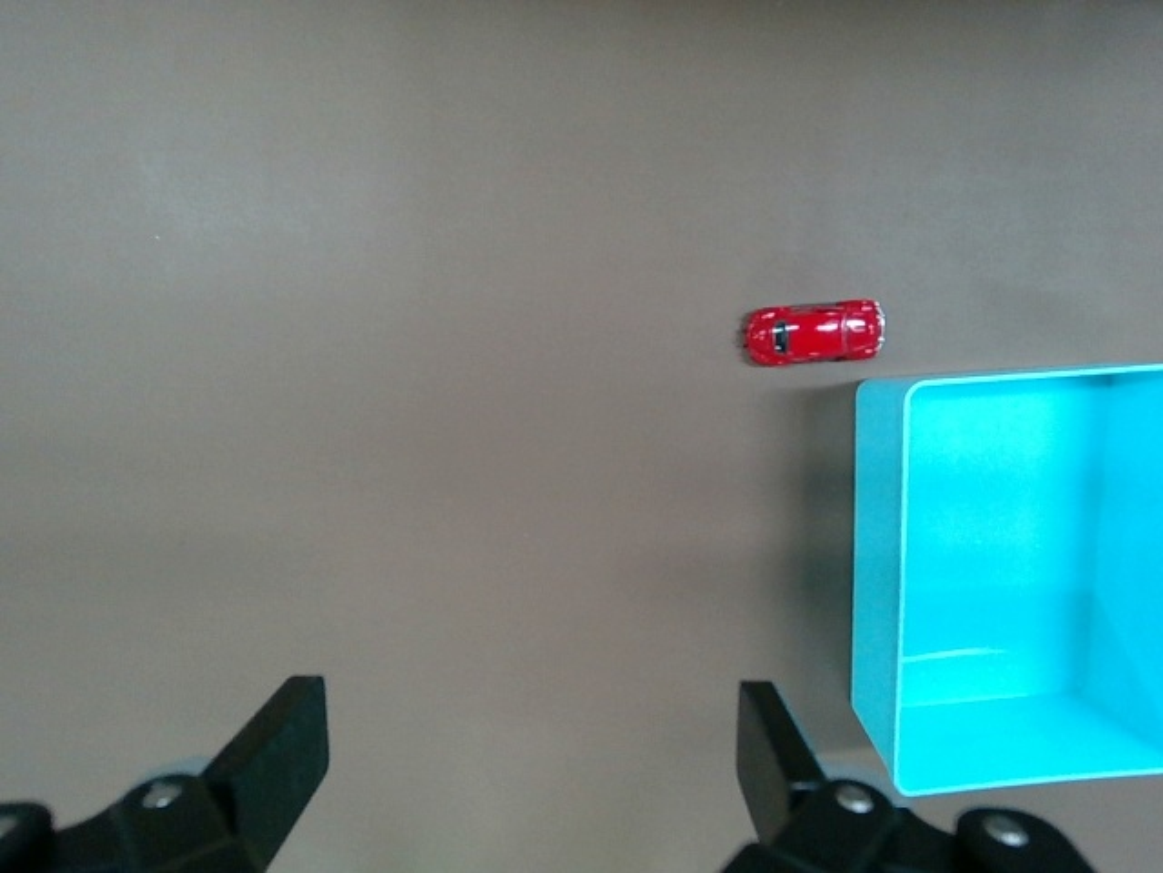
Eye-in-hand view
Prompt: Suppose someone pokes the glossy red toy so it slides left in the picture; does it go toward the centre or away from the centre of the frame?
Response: Toward the centre

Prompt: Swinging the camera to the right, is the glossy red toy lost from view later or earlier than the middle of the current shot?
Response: Later

